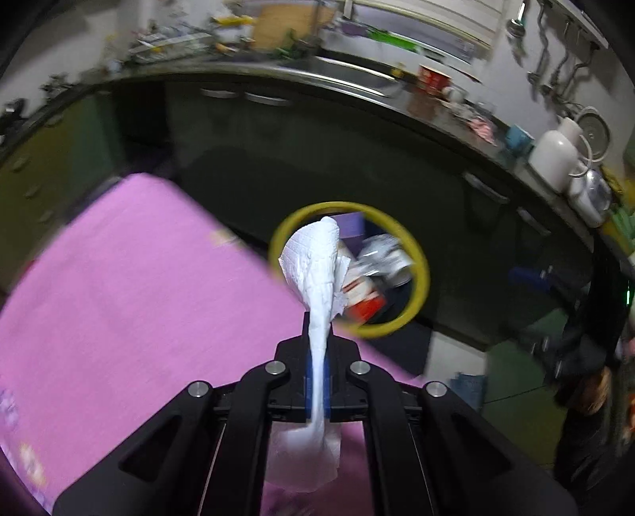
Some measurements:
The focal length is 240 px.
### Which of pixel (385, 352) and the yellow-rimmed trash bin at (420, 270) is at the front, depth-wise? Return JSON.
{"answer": "yellow-rimmed trash bin at (420, 270)"}

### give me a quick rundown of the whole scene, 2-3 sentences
A gripper is holding a crumpled white tissue or paper next to a table with a pink cloth, with a yellow-rimmed bin of trash just behind it. Dark green kitchen cabinets curve across the background under a counter with a sink, a white kettle and assorted kitchen items. Utensils hang on the wall at the upper right, and part of a person and another dark device show at the right edge.

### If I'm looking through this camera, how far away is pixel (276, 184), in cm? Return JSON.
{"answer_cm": 80.1}

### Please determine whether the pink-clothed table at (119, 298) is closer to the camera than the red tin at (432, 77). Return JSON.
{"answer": true}

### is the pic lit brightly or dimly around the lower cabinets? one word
Dimly

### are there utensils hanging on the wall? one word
Yes

